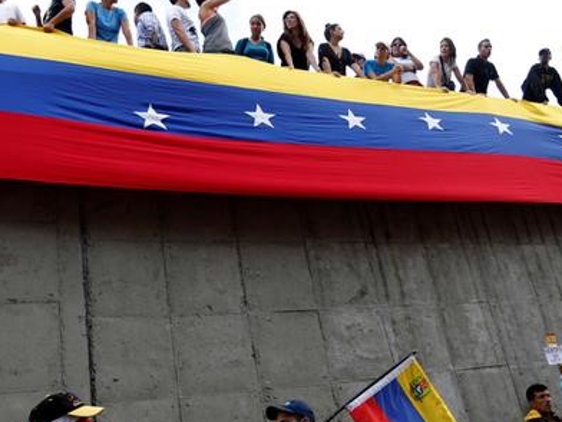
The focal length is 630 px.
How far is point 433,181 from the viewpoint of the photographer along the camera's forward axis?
6183mm

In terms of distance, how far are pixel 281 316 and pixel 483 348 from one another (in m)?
2.13

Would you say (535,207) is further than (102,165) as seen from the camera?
Yes

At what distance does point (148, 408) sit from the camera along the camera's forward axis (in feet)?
14.9

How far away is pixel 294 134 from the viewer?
574 centimetres

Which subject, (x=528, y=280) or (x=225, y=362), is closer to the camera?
(x=225, y=362)

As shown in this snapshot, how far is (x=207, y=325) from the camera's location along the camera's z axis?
501 cm

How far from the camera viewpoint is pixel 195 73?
5.64 metres

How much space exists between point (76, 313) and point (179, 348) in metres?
0.81

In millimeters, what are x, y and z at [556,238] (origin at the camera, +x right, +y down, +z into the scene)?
(3190, 324, 7235)

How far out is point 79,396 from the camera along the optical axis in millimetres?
4360

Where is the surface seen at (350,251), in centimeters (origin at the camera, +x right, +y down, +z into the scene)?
(66, 39, 594)

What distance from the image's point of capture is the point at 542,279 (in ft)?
22.4

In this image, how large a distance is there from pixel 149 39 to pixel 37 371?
423 centimetres

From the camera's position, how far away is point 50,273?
470 cm

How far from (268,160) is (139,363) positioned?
6.59 ft

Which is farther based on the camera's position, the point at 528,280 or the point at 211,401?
the point at 528,280

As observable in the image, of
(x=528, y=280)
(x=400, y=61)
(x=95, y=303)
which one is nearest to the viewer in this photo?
(x=95, y=303)

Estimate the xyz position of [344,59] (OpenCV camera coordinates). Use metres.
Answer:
(0.87, -2.04, 8.63)

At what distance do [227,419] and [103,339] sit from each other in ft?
3.61

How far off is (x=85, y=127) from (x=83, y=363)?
5.79 feet

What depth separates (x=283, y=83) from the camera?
6103mm

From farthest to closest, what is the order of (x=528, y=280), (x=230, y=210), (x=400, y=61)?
(x=400, y=61) → (x=528, y=280) → (x=230, y=210)
